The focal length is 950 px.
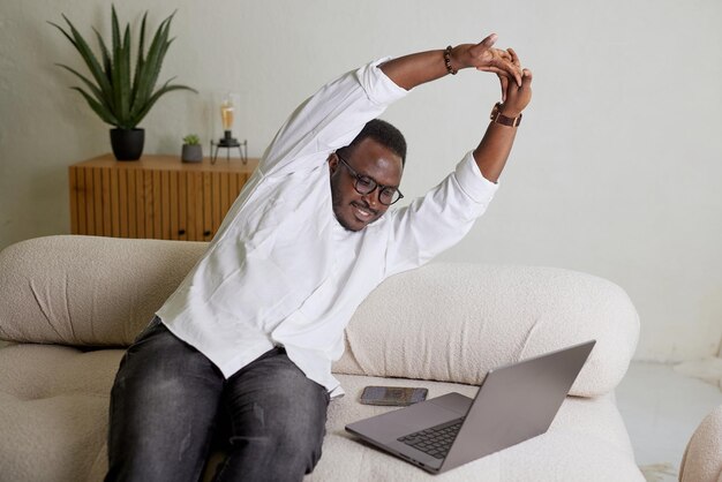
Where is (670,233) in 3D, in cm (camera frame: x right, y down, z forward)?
(126, -3, 386)

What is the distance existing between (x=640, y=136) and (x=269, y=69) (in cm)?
154

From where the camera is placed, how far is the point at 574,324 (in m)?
2.22

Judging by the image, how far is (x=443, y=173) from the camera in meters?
3.96

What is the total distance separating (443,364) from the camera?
2.25m

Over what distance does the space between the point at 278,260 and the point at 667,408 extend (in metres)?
1.94

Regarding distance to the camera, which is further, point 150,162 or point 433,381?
point 150,162

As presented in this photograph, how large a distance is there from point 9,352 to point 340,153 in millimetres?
964

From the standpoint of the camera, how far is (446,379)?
228 cm

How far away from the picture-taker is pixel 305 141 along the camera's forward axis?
85.1 inches

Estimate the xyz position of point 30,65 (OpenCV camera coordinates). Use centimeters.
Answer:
(-141, -75, 405)

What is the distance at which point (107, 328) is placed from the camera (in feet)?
7.78

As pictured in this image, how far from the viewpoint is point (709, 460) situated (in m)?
1.93

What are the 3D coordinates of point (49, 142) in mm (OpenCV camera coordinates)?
(-1358, -429, 4121)

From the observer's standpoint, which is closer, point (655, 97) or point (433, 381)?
point (433, 381)

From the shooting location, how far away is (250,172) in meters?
3.68

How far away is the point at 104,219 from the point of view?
3727 millimetres

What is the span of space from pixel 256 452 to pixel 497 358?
71 centimetres

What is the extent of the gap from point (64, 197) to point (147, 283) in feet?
6.54

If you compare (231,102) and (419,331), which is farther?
(231,102)

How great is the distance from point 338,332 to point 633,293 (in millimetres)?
2126
